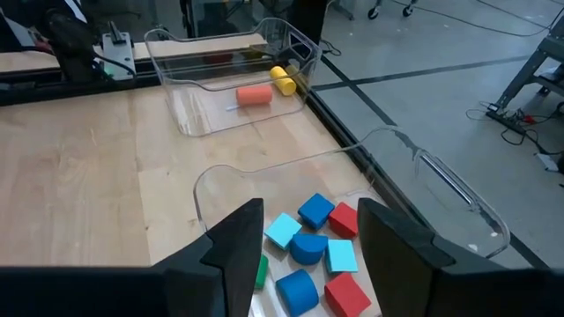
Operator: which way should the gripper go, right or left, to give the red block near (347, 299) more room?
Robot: left
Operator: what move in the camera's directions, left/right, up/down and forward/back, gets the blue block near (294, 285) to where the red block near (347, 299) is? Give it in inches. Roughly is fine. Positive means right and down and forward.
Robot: +2, +0, +0
